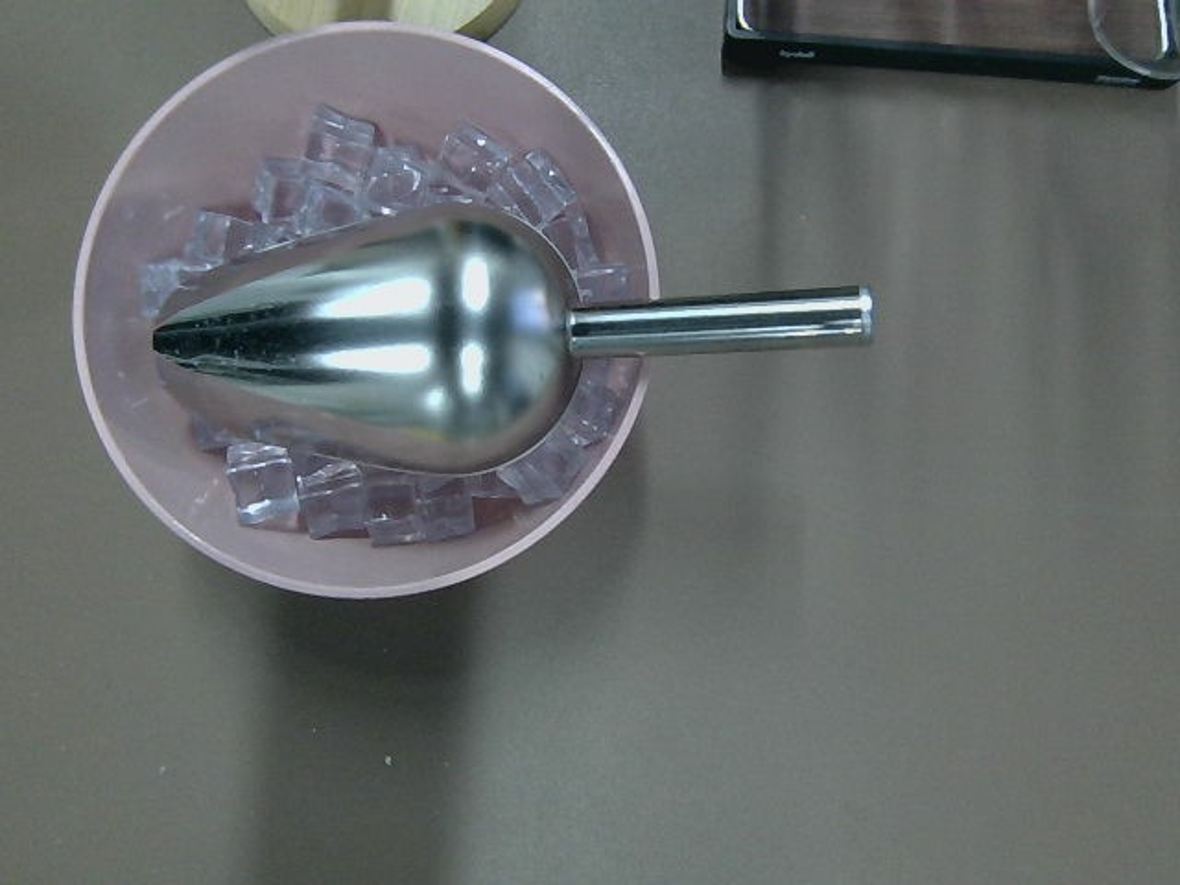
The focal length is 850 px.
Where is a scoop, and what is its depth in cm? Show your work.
Pixel: (419, 340)
Opposite edges: (482, 208), (543, 437)
Apparent size = sqrt((543 - 482)^2 + (437 - 208)^2) = 237 px
True size ≈ 7.9 cm
Distance from the camera = focal length * true size / apparent size = 850 * 7.9 / 237 = 28.3 cm
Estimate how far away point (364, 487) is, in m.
0.327
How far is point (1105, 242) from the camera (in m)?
0.390
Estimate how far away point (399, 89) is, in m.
0.323
